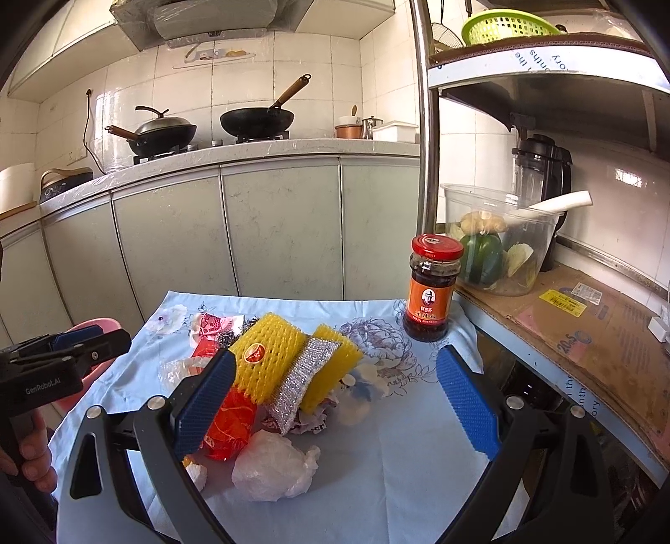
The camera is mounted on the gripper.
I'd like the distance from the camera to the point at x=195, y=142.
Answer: about 104.3 centimeters
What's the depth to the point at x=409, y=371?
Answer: about 28.9 centimeters
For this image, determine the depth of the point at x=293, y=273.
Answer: about 91.3 centimeters
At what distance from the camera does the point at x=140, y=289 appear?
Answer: about 71.4 centimeters
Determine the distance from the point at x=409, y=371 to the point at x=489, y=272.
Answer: about 21.2 centimeters
